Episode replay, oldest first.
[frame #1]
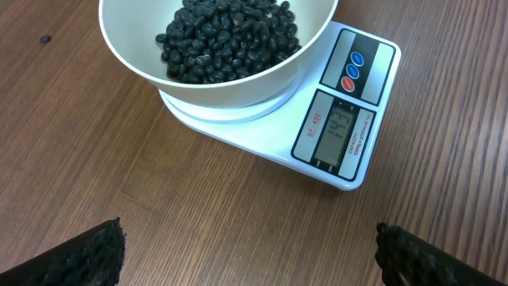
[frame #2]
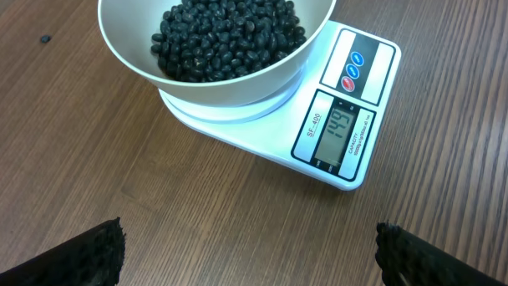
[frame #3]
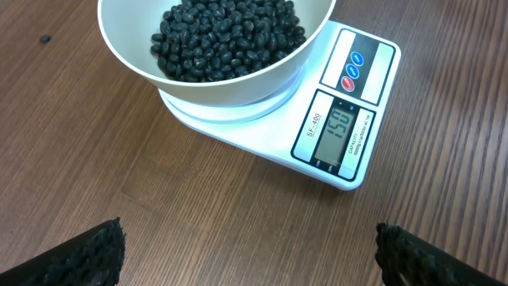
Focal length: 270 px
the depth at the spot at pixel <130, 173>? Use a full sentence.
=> The spot at pixel <130, 173> lies at roughly 25.5 cm from the camera.
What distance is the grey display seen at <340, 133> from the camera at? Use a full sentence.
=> In camera coordinates, the grey display seen at <340, 133> has a depth of 22.9 cm.
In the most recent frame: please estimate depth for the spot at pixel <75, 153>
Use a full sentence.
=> Looking through the camera, the spot at pixel <75, 153> is about 26.8 cm away.
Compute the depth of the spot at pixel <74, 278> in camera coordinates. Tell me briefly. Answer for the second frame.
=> The spot at pixel <74, 278> sits 7.2 cm from the camera.
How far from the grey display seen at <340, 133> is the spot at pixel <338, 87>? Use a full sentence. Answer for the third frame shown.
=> A string stretched from the spot at pixel <338, 87> to the grey display seen at <340, 133> would measure 4.3 cm.
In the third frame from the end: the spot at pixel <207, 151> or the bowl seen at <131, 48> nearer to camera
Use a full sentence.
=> Out of the spot at pixel <207, 151> and the bowl seen at <131, 48>, closest to the camera is the bowl seen at <131, 48>.
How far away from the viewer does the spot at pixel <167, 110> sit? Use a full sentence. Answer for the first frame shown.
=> The z-distance from the camera to the spot at pixel <167, 110> is 27.5 cm.
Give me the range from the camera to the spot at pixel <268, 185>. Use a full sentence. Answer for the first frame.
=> The spot at pixel <268, 185> has a depth from the camera of 23.9 cm.
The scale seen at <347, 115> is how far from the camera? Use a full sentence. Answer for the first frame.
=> The camera sees the scale seen at <347, 115> at a depth of 23.4 cm.
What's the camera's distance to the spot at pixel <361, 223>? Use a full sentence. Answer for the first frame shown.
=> The camera is separated from the spot at pixel <361, 223> by 22.2 cm.
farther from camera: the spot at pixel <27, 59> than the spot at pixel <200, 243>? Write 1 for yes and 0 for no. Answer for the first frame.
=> 1
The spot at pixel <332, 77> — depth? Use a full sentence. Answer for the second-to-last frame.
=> The distance from the camera to the spot at pixel <332, 77> is 24.4 cm.
